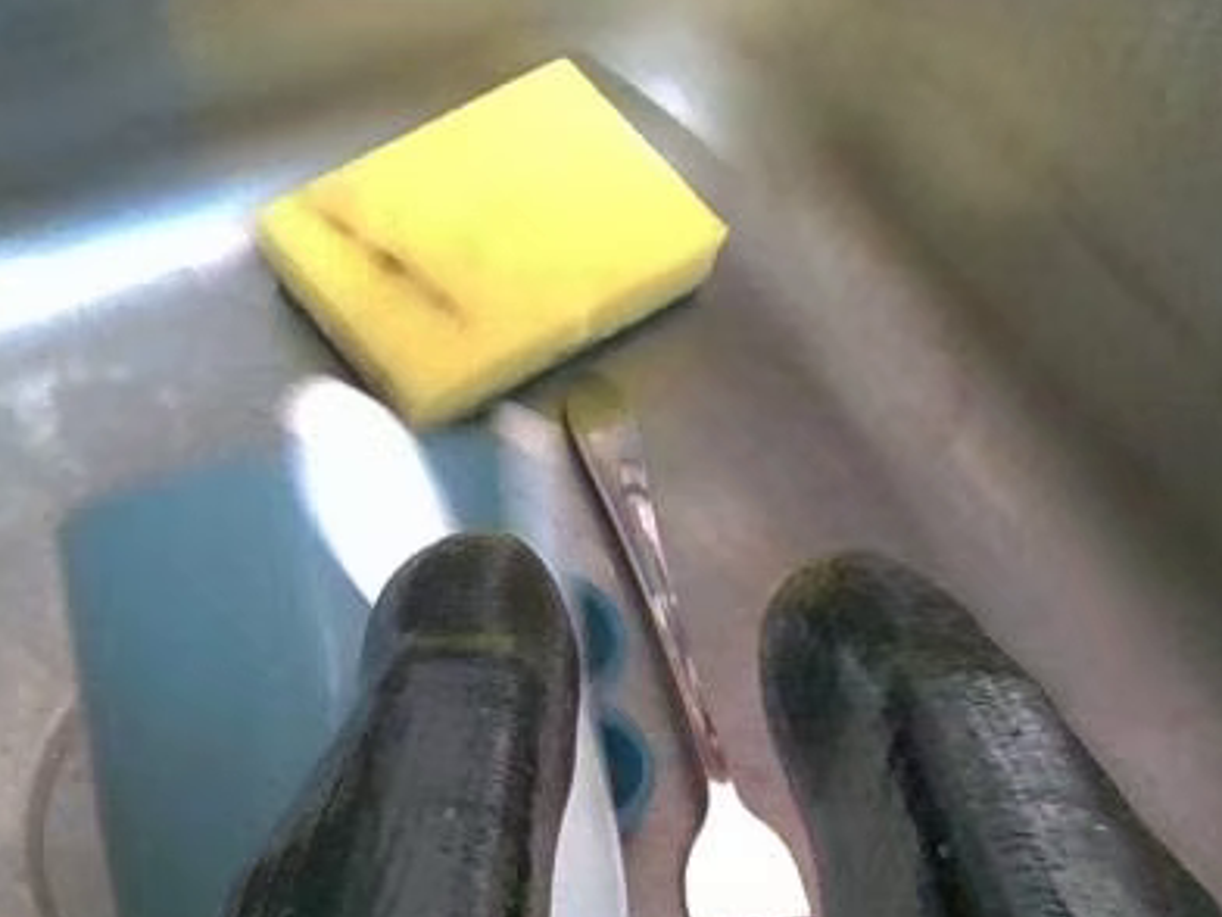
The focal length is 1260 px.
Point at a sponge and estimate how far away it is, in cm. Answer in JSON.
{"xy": [515, 229], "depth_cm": 28.8}
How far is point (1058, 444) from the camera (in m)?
0.28
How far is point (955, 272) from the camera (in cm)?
29.3
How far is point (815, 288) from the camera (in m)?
0.31
